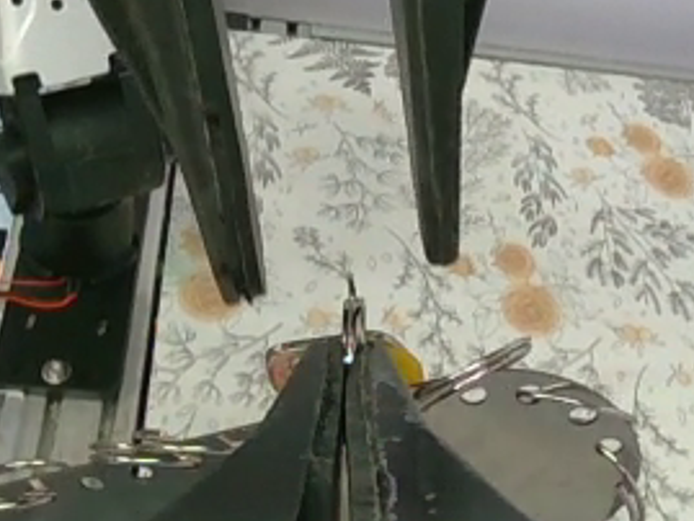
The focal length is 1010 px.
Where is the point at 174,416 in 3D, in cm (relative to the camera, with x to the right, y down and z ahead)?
(-9.5, 8.6, 56.0)

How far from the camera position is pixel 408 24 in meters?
0.149

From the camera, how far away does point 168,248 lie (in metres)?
0.631

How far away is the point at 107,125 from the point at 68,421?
16.4cm

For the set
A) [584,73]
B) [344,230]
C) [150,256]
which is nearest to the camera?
[150,256]

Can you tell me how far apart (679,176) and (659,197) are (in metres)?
0.032

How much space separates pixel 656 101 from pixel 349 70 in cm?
24.8

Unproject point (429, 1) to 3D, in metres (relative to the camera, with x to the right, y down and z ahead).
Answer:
(0.012, -0.038, 0.146)

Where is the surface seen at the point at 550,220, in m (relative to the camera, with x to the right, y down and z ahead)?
(0.141, -0.028, 0.700)

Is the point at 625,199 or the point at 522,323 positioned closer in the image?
the point at 522,323

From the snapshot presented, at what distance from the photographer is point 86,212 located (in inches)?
21.40

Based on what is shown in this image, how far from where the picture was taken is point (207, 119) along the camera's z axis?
5.90 inches

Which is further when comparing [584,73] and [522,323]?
[584,73]

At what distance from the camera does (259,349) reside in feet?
1.955

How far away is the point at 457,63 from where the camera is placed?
151 millimetres

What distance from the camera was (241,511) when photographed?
3.41 inches

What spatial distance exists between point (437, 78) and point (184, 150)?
0.128 feet

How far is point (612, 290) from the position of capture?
2.195 feet

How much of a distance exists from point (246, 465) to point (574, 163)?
670 millimetres

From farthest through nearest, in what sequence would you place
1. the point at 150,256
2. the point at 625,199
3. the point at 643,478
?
the point at 625,199, the point at 150,256, the point at 643,478

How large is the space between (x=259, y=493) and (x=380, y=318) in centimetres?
53.3

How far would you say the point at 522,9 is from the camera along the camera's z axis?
2.789ft
